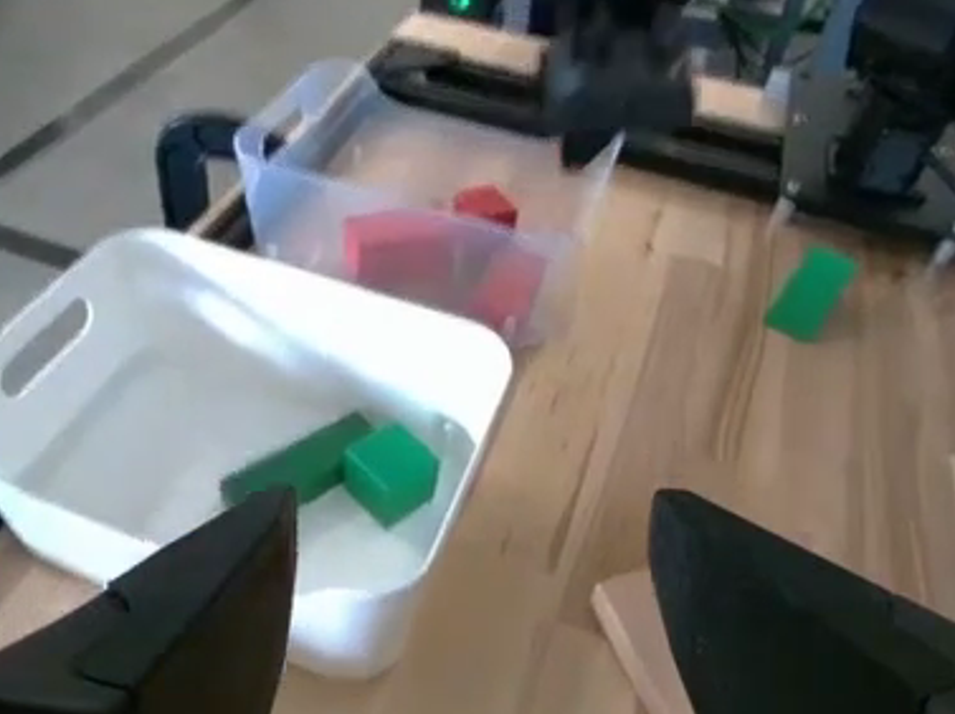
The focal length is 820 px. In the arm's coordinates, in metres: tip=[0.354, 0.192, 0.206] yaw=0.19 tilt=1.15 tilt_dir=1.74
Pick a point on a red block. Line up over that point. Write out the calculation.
Red block: at (512, 282)
Spot straight below the gripper: below the picture
Offset right in the picture ≈ 0.048 m
Offset up in the picture ≈ 0.277 m
Picture right, in the arm's axes = (cos(yaw), sin(yaw)) = (cos(0.19), sin(0.19)) = (0.982, 0.189)
Picture up, in the arm's axes = (-sin(yaw), cos(yaw)) = (-0.189, 0.982)
Move = offset right × picture right + offset up × picture up = 0.048 × (0.982, 0.189) + 0.277 × (-0.189, 0.982) = (-0.005, 0.281) m
Goal = tip + move = (0.354, 0.192) + (-0.005, 0.281) = (0.349, 0.473) m
Distance to move = √((-0.005)² + 0.281²) = 0.281 m
Lined up to begin with (within 0.02 m)? 0.281 ≥ 0.02, so no
